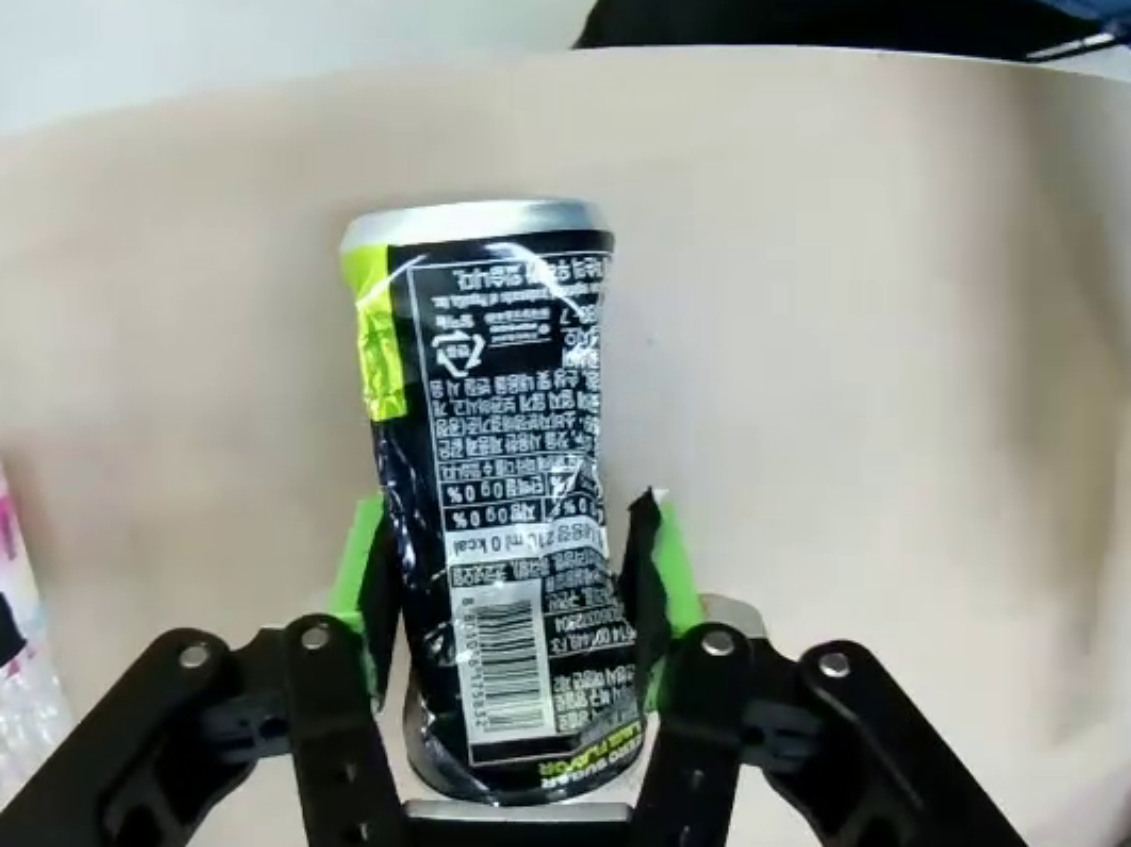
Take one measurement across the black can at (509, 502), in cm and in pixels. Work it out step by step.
True size ≈ 3.7 cm
Edge pixels: (385, 511), (602, 496)
Size in pixels = √((602 − 385)² + (511 − 496)²) = 218 px
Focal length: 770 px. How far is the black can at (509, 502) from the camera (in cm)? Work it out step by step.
Distance = focal length × true size ÷ size in pixels = 770 × 3.7 ÷ 218 = 13.1 cm
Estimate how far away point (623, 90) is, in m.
0.16
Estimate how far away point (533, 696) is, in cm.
12.6
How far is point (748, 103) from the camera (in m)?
0.17
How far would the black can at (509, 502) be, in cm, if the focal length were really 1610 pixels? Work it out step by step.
Distance = focal length × true size ÷ size in pixels = 1610 × 3.7 ÷ 218 = 27.3 cm
